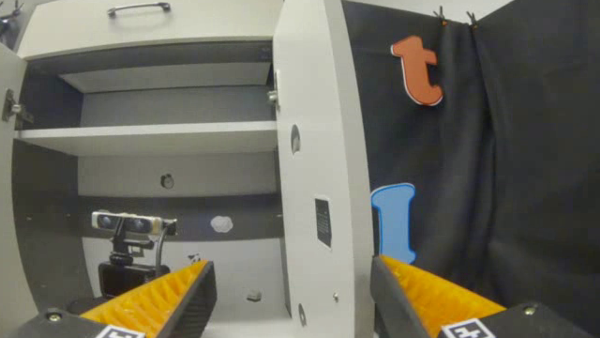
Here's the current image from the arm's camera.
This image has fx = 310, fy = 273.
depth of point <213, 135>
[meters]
about 0.454 meters

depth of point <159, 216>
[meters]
about 0.640 meters

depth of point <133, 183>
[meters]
about 0.631 meters

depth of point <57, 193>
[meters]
about 0.493 meters

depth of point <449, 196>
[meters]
about 0.841 meters

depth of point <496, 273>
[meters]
about 0.838 meters

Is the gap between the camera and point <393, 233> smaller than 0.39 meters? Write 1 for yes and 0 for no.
0

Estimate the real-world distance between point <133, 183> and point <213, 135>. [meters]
about 0.327 meters

